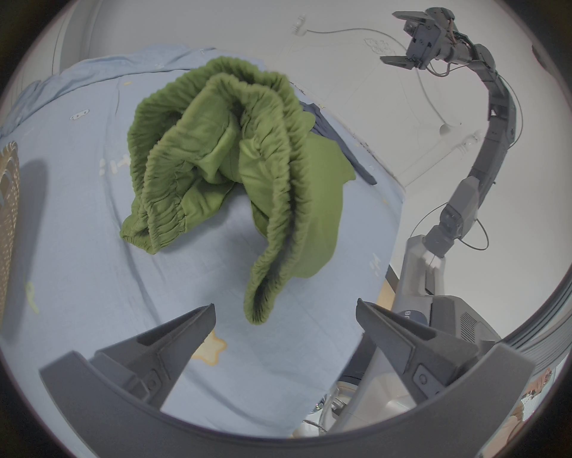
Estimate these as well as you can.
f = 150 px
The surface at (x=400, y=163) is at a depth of 27.9 inches.
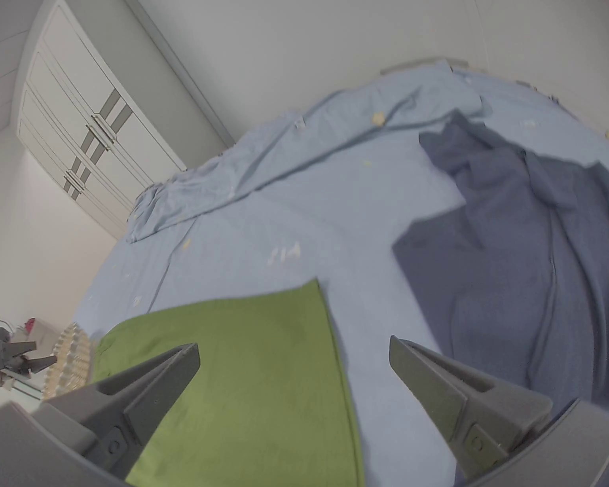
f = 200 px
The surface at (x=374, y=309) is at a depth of 7.5 inches.
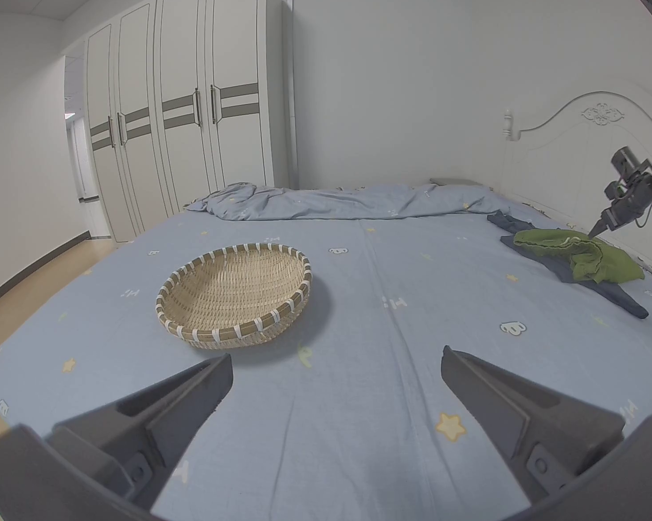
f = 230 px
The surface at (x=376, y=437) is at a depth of 8.6 inches.
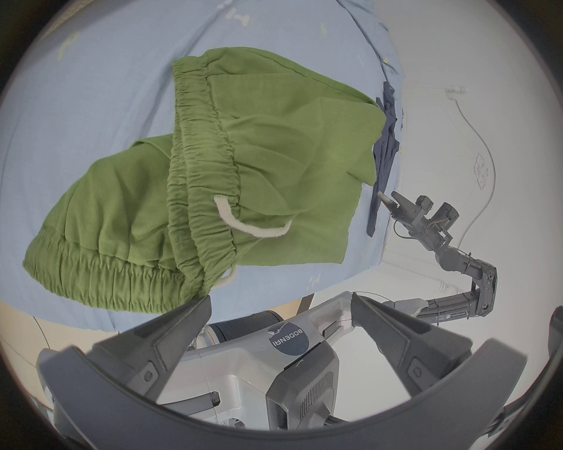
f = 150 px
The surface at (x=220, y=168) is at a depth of 3.5 inches.
